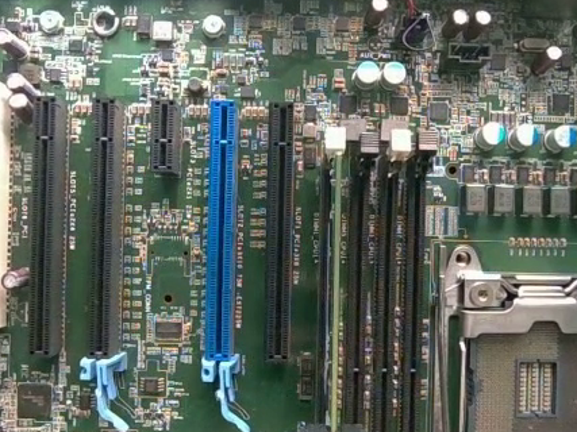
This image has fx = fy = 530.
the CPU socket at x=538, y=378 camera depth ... 19.0 centimetres
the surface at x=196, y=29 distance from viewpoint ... 19.9 centimetres
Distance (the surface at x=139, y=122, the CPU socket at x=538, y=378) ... 17.4 centimetres
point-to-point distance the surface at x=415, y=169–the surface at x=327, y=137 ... 3.5 centimetres
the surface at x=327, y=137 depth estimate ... 17.8 centimetres
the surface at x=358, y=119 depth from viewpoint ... 19.5 centimetres
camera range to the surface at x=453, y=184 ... 19.6 centimetres
